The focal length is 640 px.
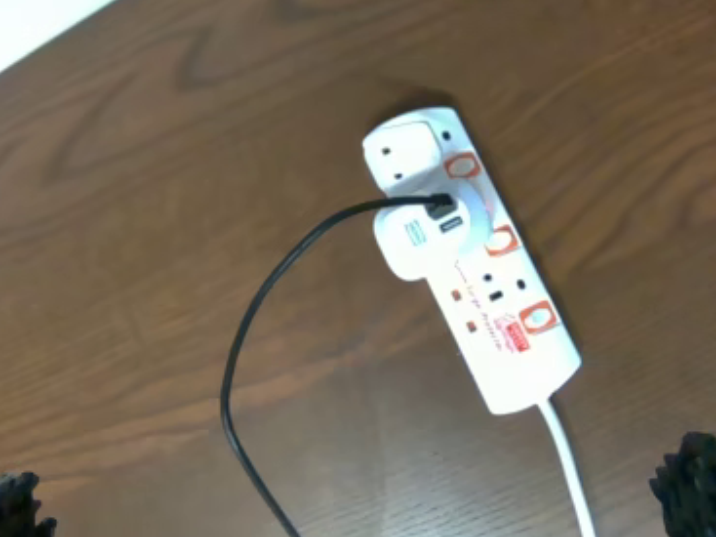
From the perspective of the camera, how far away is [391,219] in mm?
392

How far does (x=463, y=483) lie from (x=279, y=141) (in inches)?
10.89

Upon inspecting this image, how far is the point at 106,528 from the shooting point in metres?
0.487

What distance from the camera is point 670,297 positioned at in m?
0.410

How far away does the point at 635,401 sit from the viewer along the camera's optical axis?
409mm

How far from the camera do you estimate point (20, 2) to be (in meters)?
0.475

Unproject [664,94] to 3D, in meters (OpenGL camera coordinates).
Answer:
(0.198, 0.112, -0.419)

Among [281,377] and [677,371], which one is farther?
[281,377]

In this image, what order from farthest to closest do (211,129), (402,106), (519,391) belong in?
1. (211,129)
2. (402,106)
3. (519,391)

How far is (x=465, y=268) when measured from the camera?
41.1 centimetres

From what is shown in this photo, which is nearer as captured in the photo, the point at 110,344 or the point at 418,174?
the point at 418,174

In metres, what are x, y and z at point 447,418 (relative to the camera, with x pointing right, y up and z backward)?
(0.061, -0.103, -0.435)

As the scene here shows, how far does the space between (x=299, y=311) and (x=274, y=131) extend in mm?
136

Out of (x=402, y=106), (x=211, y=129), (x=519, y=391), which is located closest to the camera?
(x=519, y=391)

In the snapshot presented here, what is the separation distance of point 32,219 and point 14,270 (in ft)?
0.150

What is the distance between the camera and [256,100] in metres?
0.480

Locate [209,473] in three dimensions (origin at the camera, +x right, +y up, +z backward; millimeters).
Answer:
(-112, -155, -471)

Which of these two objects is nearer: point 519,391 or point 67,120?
point 519,391

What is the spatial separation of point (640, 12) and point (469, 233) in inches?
7.62

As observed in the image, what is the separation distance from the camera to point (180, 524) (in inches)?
18.63

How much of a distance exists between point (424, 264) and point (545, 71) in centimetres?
16.3

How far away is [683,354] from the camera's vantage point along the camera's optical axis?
406 millimetres

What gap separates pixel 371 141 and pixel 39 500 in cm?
39.2
